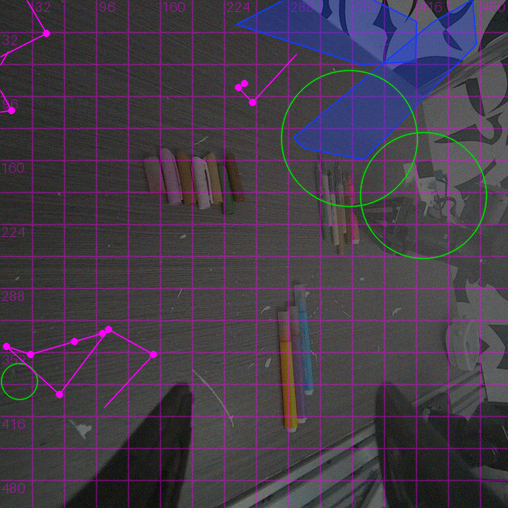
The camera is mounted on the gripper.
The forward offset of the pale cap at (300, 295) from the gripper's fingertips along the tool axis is 0.268 meters.
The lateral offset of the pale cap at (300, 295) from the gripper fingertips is 0.032 meters right.
